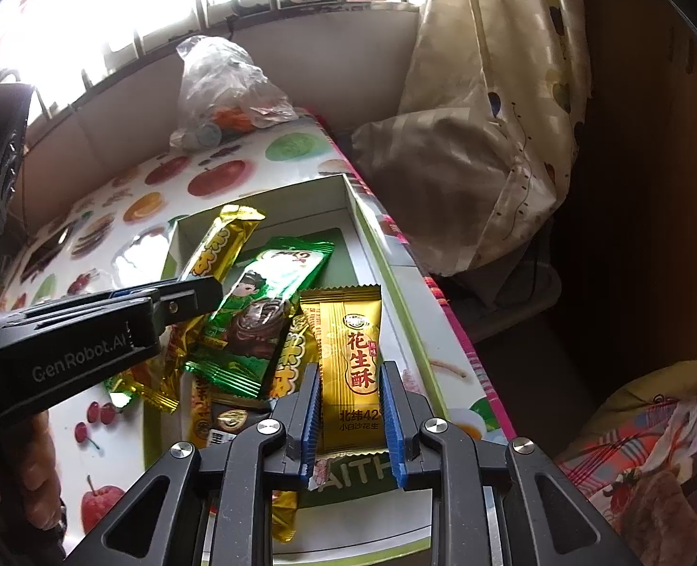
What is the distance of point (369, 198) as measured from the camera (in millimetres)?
261

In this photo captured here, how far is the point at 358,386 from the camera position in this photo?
0.104 metres

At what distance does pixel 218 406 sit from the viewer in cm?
12.7

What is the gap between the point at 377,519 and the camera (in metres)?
0.103

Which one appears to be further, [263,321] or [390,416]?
[263,321]

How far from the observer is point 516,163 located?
16.01 inches

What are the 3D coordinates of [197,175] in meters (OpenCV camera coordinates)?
(-0.210, -0.152, 0.345)

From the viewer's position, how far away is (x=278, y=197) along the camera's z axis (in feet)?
0.727

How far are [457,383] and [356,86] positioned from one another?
0.597 meters

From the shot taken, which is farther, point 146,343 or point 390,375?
point 390,375

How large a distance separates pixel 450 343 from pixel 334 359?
0.084 meters

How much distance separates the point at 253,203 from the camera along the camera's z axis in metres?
0.219

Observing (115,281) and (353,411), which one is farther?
(115,281)

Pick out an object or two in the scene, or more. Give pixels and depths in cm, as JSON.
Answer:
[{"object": "peanut crisp packet", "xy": [350, 365], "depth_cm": 11.0}]

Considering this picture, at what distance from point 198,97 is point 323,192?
1.044 ft

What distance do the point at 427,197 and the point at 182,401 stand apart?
482 mm

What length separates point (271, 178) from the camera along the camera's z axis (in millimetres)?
302

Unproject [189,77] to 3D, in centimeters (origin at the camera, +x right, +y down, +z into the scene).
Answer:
(-24.1, -31.8, 30.9)
